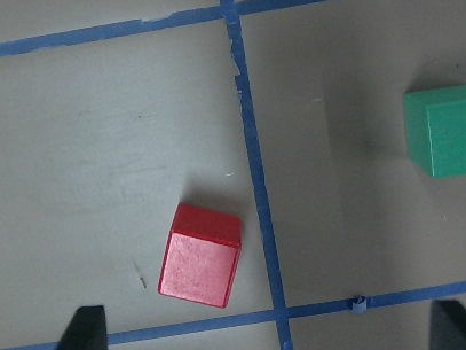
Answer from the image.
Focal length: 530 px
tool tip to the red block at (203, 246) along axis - 19.5 centimetres
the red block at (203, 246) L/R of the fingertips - left
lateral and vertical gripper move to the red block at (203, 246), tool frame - left by 2.7 centimetres, down by 4.8 centimetres
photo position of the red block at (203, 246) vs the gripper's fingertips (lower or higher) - higher
